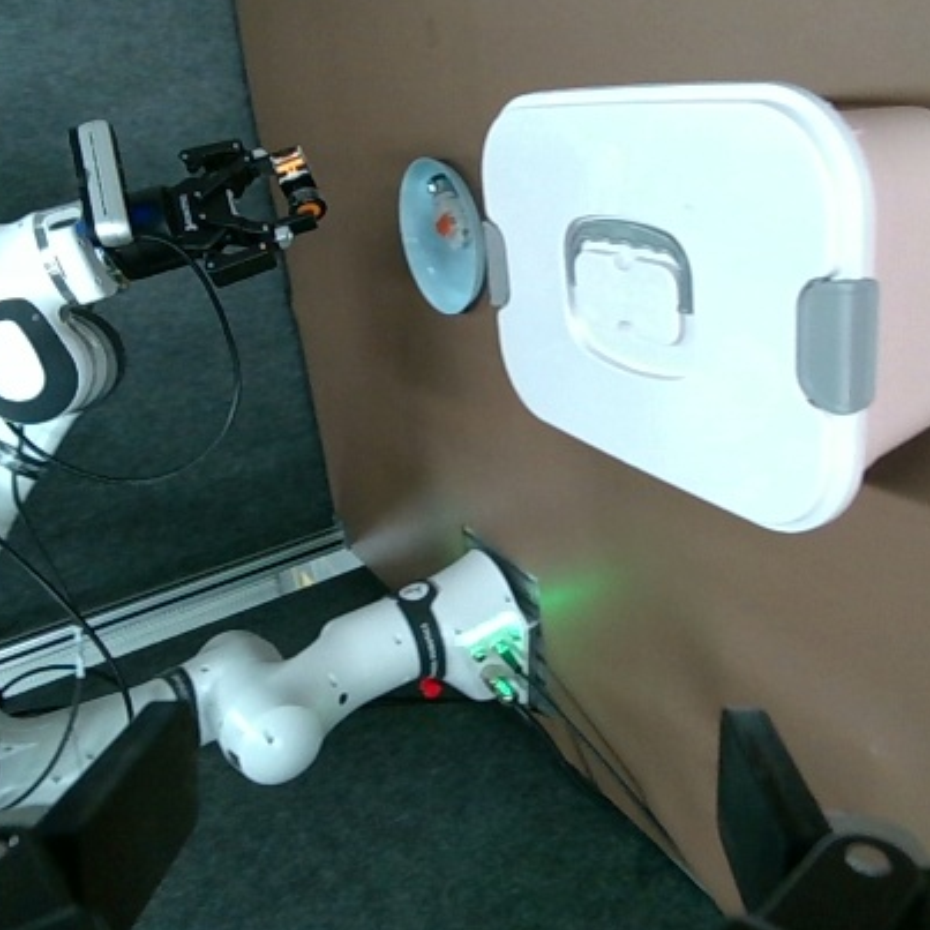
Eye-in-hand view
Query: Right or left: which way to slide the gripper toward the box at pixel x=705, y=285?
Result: From the hand's current position, the box at pixel x=705, y=285 is to the right.
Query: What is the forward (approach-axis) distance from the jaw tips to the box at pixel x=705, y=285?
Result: In the pointing direction, the distance still to close between the jaws and the box at pixel x=705, y=285 is 13.1in.
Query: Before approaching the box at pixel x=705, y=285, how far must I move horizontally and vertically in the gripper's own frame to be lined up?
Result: To line the gripper up with the box at pixel x=705, y=285 in its own frame, it should move 4.4in to the right and 3.4in up.
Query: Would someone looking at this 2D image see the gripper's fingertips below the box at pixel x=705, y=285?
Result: Yes.
